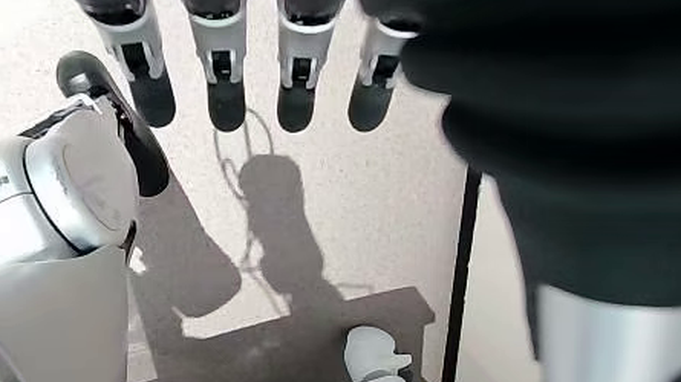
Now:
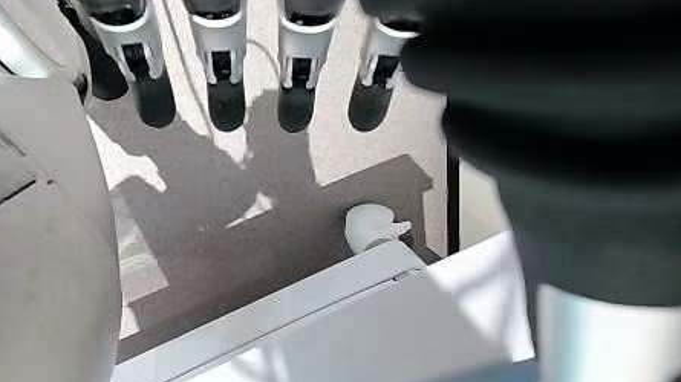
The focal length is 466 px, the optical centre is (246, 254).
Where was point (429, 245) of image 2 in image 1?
[425, 376]
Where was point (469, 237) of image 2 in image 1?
[465, 375]
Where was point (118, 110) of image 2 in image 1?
[143, 207]
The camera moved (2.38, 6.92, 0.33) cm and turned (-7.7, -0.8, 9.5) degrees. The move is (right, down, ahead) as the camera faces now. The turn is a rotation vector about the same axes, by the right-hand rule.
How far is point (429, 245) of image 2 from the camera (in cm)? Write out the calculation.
Match in image 1: (425, 376)
Lens distortion: small
With the camera's turn undone = (425, 376) rotated by (7.7, 0.8, -9.5) degrees = (441, 281)
Parallax in y = 281 - 245 = 36 px
Pixels from centre = 281 - 254 = 27 px
Depth = (focal length × move down - pixels from centre × move ahead) / parallax = (466 × 6.92 - 27 × 0.33) / 36 = (3224.72 - 8.91) / 36 = 3215.81 / 36 = 89.3 cm
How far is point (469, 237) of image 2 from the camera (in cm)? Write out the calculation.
Match in image 1: (465, 375)
Lens distortion: small
With the camera's turn undone = (465, 375) rotated by (7.7, 0.8, -9.5) degrees = (480, 273)
Parallax in y = 273 - 237 = 36 px
Pixels from centre = 273 - 254 = 19 px
Depth = (focal length × move down - pixels from centre × move ahead) / parallax = (466 × 6.92 - 19 × 0.33) / 36 = (3224.72 - 6.27) / 36 = 3218.45 / 36 = 89.4 cm
